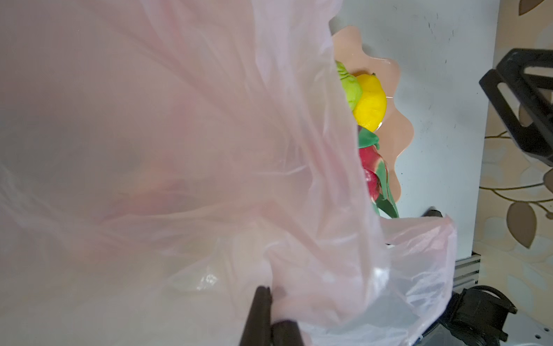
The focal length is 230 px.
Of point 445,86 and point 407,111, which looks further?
point 445,86

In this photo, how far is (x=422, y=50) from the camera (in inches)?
18.60

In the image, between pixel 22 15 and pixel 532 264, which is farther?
pixel 532 264

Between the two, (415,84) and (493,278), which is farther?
(493,278)

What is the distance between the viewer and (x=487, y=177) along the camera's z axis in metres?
0.70

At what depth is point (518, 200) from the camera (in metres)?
0.64

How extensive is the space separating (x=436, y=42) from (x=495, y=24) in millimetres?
313

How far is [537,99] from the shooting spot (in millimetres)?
152

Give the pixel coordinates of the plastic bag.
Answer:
(156, 141)

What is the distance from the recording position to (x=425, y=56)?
47.9 centimetres

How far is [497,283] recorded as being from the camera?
2.198ft

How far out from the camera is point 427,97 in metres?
0.49

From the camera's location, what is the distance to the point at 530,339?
1.143 ft

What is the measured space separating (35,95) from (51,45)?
42mm

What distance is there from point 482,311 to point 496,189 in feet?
1.43

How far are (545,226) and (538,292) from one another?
157mm

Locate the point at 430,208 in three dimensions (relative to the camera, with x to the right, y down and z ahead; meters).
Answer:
(0.343, 0.075, 0.529)

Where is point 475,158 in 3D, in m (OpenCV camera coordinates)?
(0.531, -0.036, 0.630)
